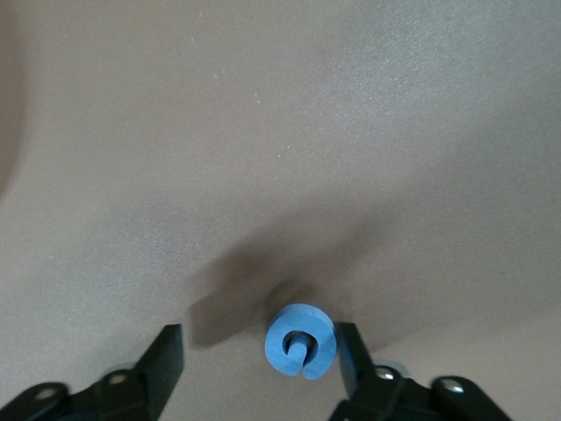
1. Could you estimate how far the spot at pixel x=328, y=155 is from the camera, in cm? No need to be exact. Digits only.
14
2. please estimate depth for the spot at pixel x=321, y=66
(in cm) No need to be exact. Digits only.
14
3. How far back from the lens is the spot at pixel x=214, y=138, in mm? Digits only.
146
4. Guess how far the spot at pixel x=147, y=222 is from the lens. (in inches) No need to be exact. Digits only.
6
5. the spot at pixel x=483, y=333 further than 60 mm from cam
yes
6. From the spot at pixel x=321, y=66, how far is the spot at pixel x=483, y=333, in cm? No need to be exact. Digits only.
13
